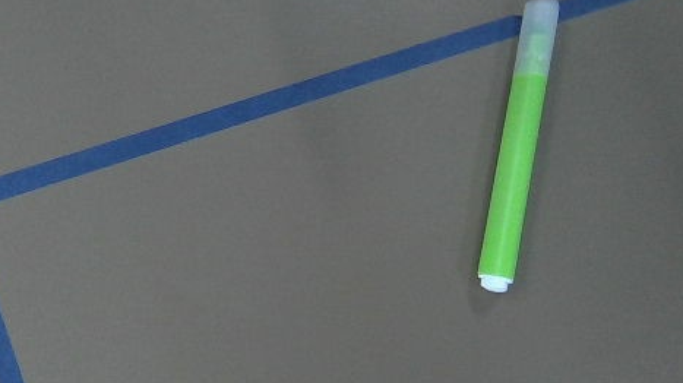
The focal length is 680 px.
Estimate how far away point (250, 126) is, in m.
0.30
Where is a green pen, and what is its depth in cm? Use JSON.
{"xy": [517, 149], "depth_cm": 30.7}
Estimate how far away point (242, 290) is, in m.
0.30
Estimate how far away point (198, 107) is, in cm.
30.2
